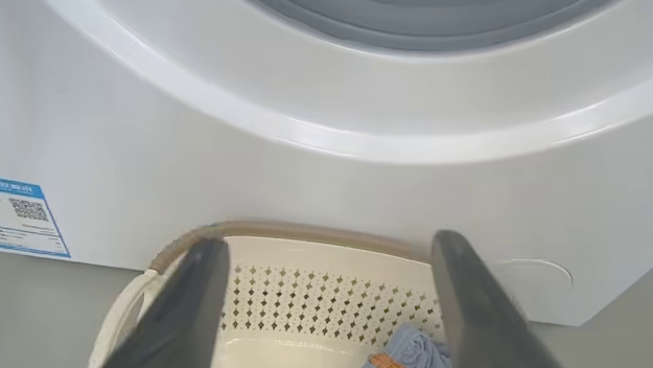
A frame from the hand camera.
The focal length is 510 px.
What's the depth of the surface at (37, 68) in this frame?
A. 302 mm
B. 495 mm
A.

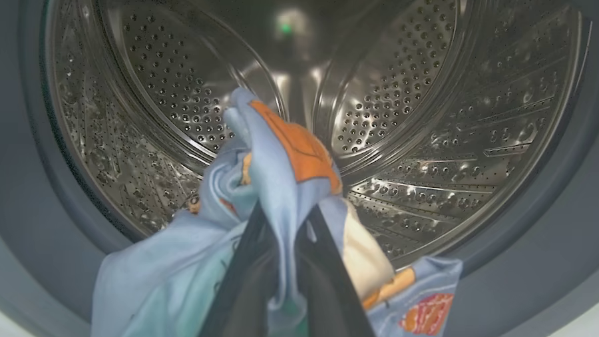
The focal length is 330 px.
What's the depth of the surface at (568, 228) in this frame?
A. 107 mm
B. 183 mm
B.

